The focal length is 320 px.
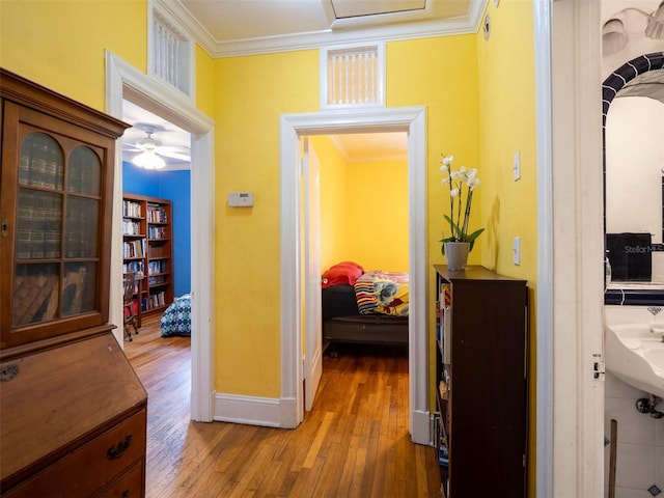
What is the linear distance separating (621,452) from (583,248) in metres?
1.12

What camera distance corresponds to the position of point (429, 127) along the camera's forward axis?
83.0 inches

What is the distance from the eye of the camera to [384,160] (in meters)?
5.64

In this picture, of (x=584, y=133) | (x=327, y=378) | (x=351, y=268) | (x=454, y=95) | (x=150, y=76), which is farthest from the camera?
(x=351, y=268)

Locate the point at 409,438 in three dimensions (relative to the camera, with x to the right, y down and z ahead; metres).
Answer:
(0.51, 1.25, 2.14)

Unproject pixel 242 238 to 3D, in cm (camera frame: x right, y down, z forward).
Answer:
(-65, -8, 234)

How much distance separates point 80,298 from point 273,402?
1514 millimetres

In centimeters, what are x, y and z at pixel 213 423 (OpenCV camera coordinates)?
(-84, 124, 231)

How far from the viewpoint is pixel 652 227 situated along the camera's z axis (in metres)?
1.48

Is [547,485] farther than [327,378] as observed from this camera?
No

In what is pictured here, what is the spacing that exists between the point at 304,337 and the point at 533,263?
1.80 metres

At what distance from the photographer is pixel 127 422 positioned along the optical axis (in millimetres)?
1121

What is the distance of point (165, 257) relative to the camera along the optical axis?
5723 mm

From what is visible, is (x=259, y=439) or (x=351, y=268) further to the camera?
(x=351, y=268)

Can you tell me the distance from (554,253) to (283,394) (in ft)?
6.25

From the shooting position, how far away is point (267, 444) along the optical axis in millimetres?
2080

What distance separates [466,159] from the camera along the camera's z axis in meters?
2.07

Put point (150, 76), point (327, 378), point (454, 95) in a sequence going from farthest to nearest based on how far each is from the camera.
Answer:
point (327, 378) > point (454, 95) > point (150, 76)

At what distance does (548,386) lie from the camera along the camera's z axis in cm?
105

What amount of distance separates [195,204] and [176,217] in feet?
13.1

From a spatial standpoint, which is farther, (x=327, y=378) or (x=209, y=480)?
(x=327, y=378)

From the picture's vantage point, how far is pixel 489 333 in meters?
1.25

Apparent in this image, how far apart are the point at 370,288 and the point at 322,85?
2047mm
